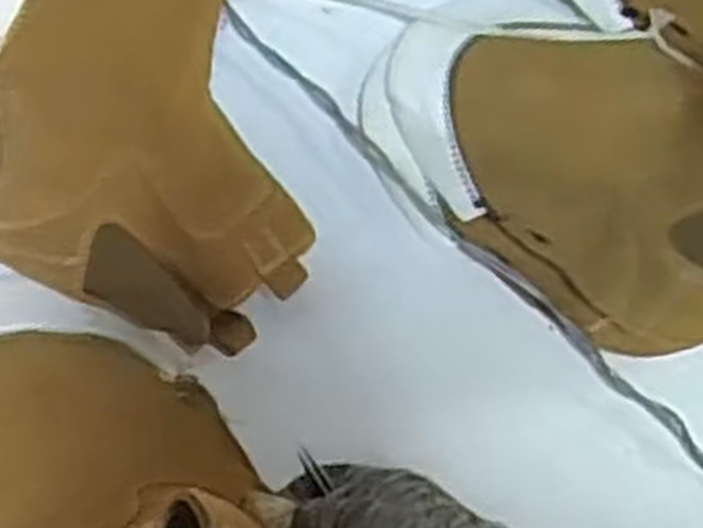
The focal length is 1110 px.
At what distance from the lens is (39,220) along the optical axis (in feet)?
1.75

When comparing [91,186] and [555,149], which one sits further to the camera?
[555,149]

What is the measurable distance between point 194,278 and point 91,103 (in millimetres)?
106

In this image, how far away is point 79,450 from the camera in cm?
54.3

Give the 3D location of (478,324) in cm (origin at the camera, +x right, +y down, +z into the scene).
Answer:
(7.1, 3.5, 66.9)

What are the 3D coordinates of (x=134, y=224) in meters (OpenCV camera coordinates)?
(-0.109, -0.020, 0.552)

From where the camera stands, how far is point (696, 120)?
24.09 inches

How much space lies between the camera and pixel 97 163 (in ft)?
1.77

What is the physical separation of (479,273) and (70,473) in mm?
262

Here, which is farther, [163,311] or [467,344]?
[467,344]

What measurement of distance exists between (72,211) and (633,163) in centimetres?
29.3

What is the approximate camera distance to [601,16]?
0.71 meters

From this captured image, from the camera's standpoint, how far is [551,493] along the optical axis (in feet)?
2.19

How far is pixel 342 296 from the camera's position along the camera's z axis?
0.69 metres

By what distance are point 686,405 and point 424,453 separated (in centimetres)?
15.2

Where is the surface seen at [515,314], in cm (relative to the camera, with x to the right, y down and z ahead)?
(9.1, 2.8, 66.0)

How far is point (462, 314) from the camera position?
0.67 m

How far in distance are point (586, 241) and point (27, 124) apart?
29.9 centimetres

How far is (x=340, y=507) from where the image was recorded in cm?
50.7

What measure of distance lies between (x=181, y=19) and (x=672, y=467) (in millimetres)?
358

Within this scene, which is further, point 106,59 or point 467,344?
point 467,344
